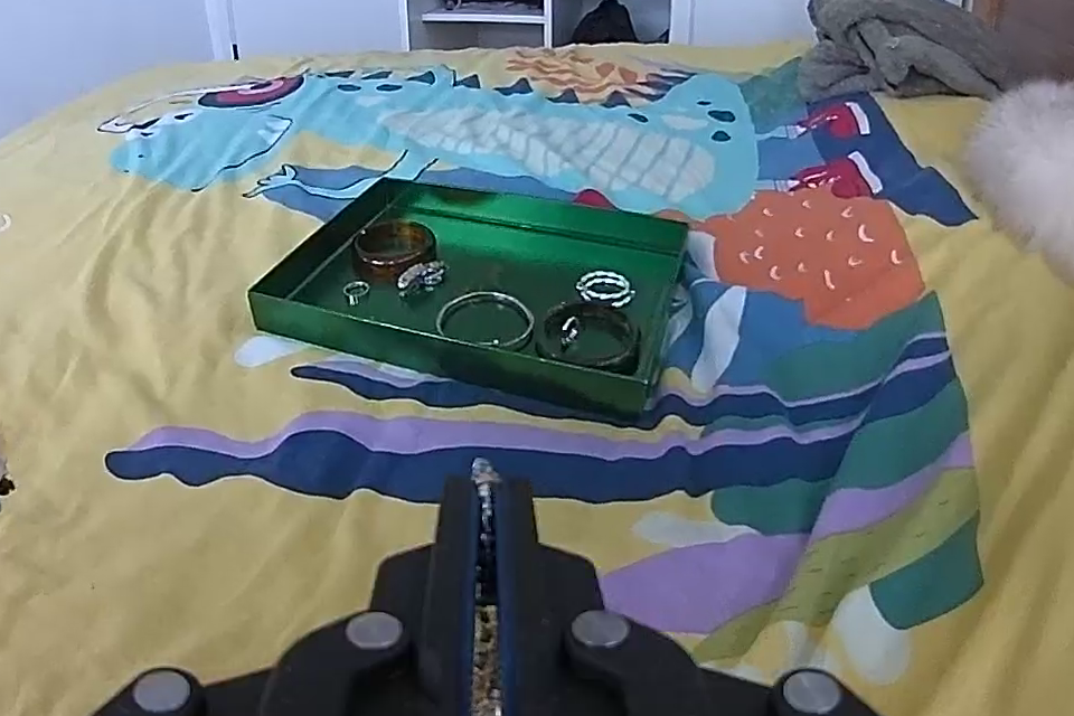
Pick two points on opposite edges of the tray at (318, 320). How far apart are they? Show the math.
True span ≈ 31.1 cm
Edges: (298, 245), (666, 326)
Apparent span = sqrt((666 - 298)^2 + (326 - 245)^2) = 377 px
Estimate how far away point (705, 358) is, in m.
0.453
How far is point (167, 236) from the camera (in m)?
0.649
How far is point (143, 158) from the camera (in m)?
0.837
